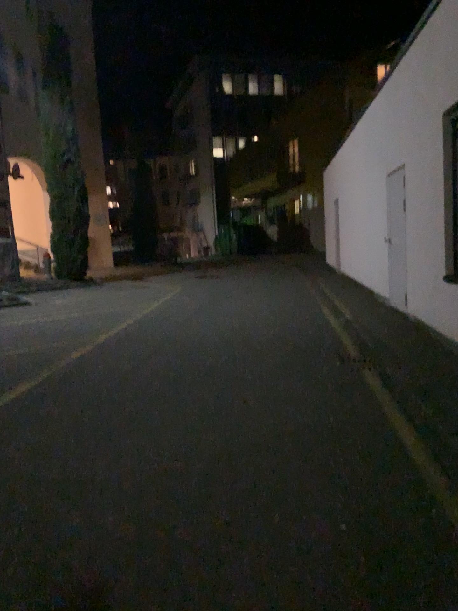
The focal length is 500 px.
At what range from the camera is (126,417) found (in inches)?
153

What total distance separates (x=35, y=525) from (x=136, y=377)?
2517 millimetres

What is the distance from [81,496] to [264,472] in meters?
1.04

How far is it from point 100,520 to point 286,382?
248 centimetres

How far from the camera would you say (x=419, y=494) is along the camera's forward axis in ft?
8.78

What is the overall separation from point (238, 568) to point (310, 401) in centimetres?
211

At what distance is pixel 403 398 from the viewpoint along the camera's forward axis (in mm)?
4098

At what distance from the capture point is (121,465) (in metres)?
3.09

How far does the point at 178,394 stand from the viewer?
4418mm

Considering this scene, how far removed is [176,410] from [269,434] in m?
0.87

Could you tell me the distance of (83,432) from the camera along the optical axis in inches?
142

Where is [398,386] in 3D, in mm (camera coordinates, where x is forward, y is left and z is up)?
(4379, -1484, -765)

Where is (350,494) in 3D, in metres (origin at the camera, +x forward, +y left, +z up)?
(2.68, -0.65, -1.04)

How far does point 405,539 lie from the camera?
2.30m

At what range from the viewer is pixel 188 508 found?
2.60 m

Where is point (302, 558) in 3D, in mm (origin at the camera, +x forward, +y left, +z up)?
(2186, -326, -1129)

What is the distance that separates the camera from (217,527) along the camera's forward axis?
95.4 inches
